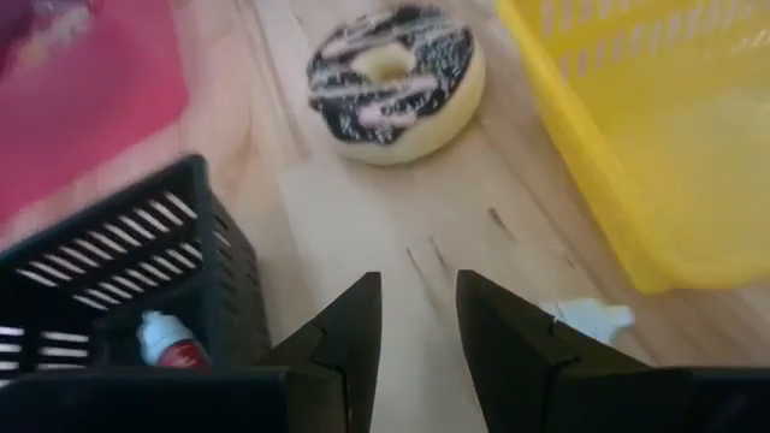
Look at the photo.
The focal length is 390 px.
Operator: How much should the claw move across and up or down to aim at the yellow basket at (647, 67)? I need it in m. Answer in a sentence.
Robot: In the plane at right angles to the fingers, the tool must move to align with the yellow basket at (647, 67) by 0.098 metres to the right and 0.060 metres up.
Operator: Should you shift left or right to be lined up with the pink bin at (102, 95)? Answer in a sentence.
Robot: Compared with the jaws, the pink bin is off to the left.
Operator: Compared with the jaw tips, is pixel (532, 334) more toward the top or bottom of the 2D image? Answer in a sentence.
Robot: Pixel (532, 334) is closer to the bottom edge than the jaw tips.
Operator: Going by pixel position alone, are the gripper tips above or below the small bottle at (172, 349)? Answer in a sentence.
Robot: In the shot, the gripper tips are above the small bottle at (172, 349).
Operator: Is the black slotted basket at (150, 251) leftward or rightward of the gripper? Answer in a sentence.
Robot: From the hand's current position, the black slotted basket at (150, 251) is to the left.
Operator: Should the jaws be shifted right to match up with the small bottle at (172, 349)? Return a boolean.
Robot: false
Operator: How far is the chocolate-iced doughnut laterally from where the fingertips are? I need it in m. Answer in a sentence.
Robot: Lining my fingers up with the chocolate-iced doughnut takes a sideways move of 0.006 metres to the left.
